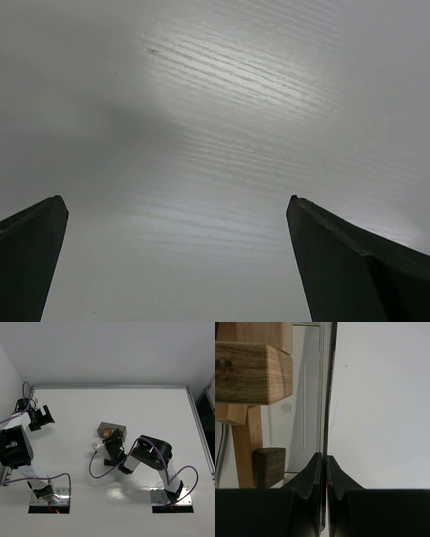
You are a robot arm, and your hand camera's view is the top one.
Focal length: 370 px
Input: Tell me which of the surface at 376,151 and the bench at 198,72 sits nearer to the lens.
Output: bench at 198,72
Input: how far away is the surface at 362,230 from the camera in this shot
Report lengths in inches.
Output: 4.1
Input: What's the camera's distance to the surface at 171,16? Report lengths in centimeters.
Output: 17.9
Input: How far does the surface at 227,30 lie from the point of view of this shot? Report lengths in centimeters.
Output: 19.1
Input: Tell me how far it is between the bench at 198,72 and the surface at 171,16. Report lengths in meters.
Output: 0.030
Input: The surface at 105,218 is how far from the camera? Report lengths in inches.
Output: 8.0
